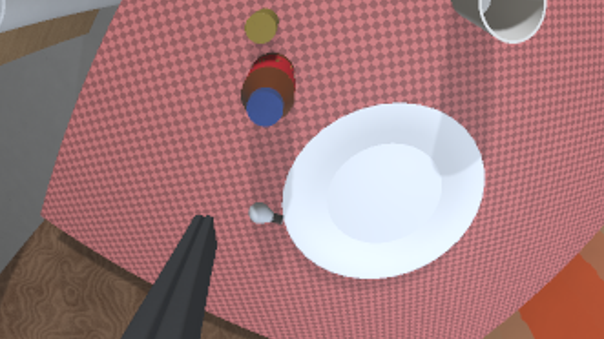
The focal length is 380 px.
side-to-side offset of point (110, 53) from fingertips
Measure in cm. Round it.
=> Looks like 20 centimetres left.
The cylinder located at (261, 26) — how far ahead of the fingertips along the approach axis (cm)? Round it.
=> 25 centimetres more.
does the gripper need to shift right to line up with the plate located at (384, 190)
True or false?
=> True
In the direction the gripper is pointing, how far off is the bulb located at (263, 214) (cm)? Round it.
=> It's 30 centimetres.
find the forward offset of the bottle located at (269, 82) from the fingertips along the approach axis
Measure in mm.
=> The bottle located at (269, 82): 214 millimetres.
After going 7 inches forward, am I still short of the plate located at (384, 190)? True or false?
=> True
